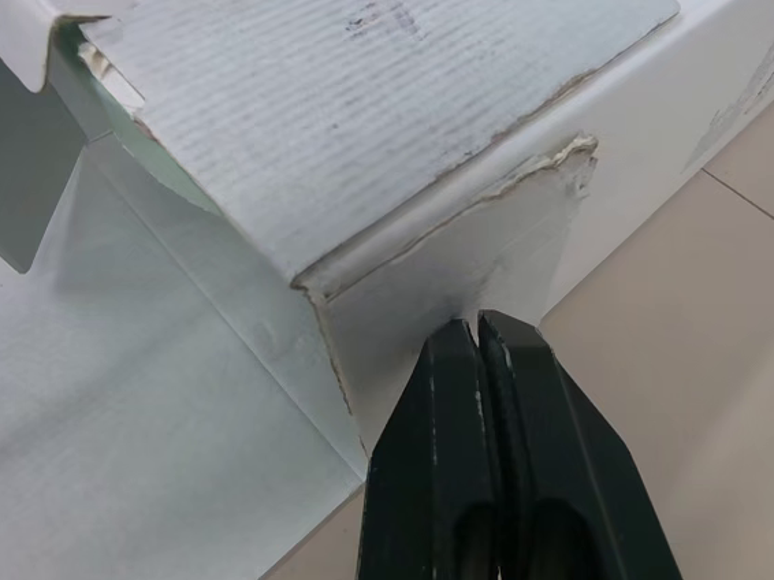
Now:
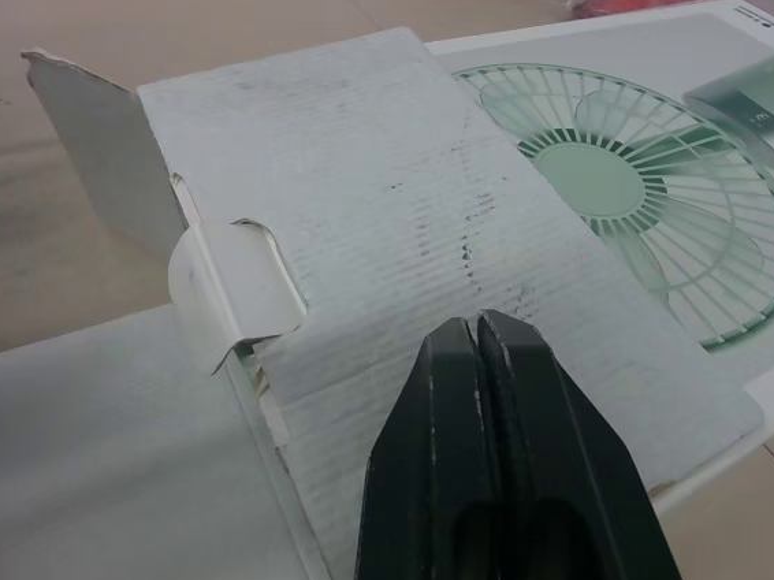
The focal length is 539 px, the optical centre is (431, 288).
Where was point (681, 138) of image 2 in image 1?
out of view
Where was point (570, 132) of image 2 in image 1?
out of view
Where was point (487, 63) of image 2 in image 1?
out of view
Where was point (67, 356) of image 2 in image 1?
out of view
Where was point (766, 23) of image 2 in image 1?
out of view
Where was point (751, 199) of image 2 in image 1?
out of view
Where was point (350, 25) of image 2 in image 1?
out of view
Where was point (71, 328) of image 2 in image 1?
out of view
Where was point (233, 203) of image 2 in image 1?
out of view
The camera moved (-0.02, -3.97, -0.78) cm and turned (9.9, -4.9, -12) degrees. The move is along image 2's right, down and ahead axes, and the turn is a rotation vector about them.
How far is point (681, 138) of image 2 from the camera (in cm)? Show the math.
Match in image 1: out of view, so can't triangulate
Depth: about 16.1 cm
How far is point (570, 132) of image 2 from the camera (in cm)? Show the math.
Match in image 1: out of view, so can't triangulate
Depth: about 15.6 cm
